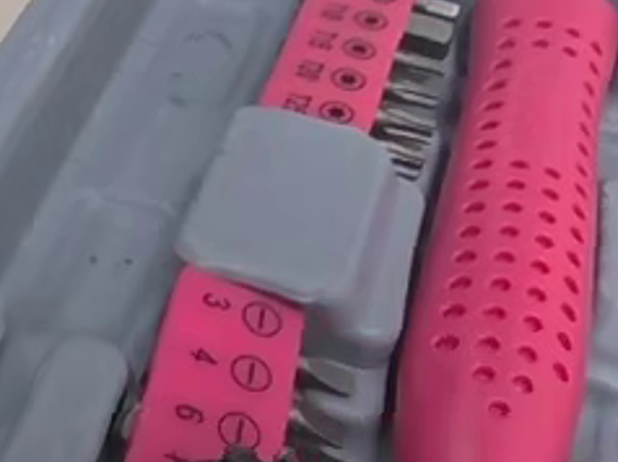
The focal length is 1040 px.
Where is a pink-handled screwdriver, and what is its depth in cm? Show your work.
Location: (492, 377)
Edge pixels: (422, 275), (590, 309)
Size in the image = √((590 - 422)² + (309 - 275)²) = 171 px
Actual size ≈ 2.1 cm
Distance = focal length × actual size / size in the image = 1040 × 2.1 / 171 = 12.8 cm
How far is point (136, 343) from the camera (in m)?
0.129
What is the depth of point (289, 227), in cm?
12.9
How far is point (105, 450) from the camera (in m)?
0.116
